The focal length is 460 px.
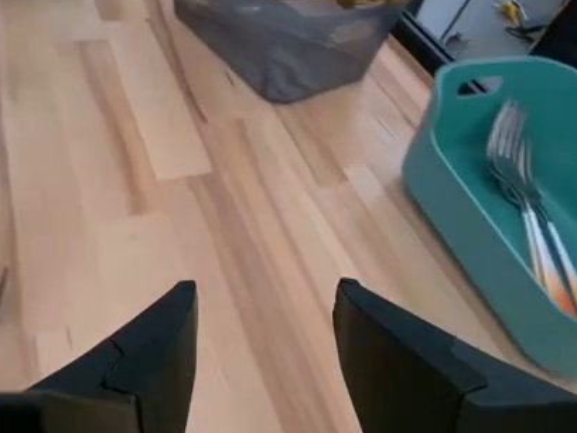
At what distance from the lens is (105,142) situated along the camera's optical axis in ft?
1.04

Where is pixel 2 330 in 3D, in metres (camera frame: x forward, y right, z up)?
(0.218, -0.148, -0.059)

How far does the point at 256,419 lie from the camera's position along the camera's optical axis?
0.23 metres

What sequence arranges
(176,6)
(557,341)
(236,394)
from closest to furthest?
(236,394) → (557,341) → (176,6)

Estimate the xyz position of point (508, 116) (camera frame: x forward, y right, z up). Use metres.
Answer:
(0.371, 0.165, 0.076)

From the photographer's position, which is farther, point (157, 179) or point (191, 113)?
point (191, 113)

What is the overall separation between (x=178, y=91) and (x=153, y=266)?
0.17 metres

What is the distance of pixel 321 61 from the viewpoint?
1.216ft

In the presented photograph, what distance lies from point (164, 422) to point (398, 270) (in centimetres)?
25.3

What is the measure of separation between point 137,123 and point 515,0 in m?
2.91

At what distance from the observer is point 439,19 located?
85.01 inches

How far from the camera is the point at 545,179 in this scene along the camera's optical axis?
15.09 inches

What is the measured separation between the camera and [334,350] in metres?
0.26

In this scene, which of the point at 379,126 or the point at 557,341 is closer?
the point at 557,341

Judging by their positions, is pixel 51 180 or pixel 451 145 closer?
pixel 51 180

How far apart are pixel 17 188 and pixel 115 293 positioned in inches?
3.96

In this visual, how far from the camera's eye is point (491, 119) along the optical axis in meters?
0.37

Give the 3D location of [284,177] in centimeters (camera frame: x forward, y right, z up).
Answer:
(33.5, -0.4, 2.8)

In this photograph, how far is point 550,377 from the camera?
0.929 ft

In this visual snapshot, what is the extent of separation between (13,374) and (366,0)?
0.35 metres

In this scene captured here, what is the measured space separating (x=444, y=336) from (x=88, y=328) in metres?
0.20

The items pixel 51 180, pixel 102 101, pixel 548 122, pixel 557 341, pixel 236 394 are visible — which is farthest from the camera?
pixel 548 122

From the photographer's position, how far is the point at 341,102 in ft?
1.34
